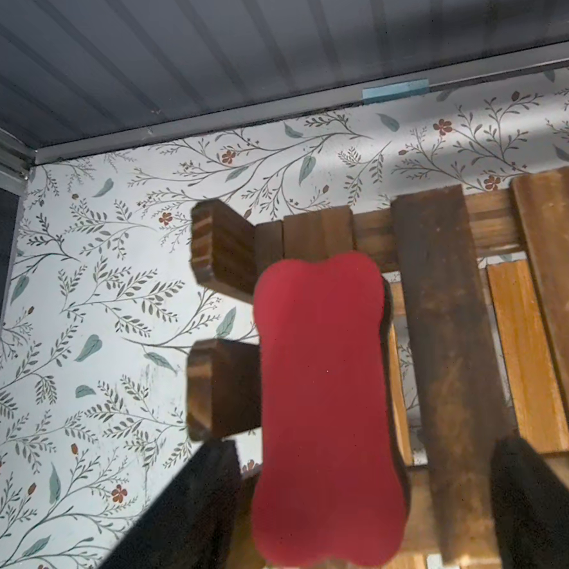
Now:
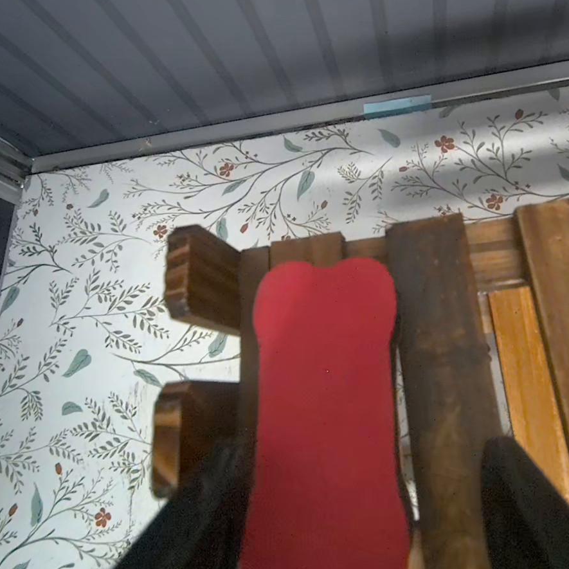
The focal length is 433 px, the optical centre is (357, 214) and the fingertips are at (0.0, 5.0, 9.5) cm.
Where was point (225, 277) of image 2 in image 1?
[244, 248]
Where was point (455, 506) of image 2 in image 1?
[459, 445]
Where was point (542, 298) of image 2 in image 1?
[536, 259]
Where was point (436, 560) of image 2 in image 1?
[443, 495]
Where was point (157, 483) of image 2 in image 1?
[193, 428]
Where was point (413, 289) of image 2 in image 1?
[417, 255]
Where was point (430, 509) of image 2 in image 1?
[437, 450]
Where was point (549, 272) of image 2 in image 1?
[542, 235]
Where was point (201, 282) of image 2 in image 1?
[224, 251]
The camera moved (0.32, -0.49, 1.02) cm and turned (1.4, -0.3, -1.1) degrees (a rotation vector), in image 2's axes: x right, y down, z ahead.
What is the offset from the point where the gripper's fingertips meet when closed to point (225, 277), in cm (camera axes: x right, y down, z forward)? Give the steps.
Match in image 1: (244, 248)
Lens distortion: small, but non-square pixels can throw off triangulation
Estimated depth ≈ 13.2 cm
Right of the camera = (x - centre x) · depth / focal length = (225 - 357) · 13.2 / 433 = -4.0 cm
Down from the camera = (y - centre y) · depth / focal length = (277 - 214) · 13.2 / 433 = 1.9 cm
Offset = (right, down, depth) - fingertips = (-4.0, 1.9, 13.2) - (0.0, 5.0, 9.5) = (-4.0, -3.1, 3.7) cm
Would closing now pinch that exact spot? no
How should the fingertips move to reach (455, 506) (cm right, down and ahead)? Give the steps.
Match in image 1: (459, 445)
Lens distortion: small
With the camera's turn undone = (459, 445) rotated by (-1.4, 0.3, 1.1) degrees = (458, 461)
Shift in y = 461 - 506 = -45 px
Pixels from centre = 461 - 214 = 247 px
Depth = (focal length · move down - pixels from centre · move ahead) / shift = (433 · (-0.49) - 247 · 1.02) / (-45) = (-212.17 - 251.94) / (-45) = -464.11 / (-45) = 10.3 cm
Right of the camera ≈ 2.3 cm
Down from the camera ≈ 6.5 cm
Offset = (right, down, depth) - fingertips = (2.3, 6.5, 10.3) - (0.0, 5.0, 9.5) = (2.3, 1.5, 0.8) cm
Would closing now pinch that exact spot? maybe
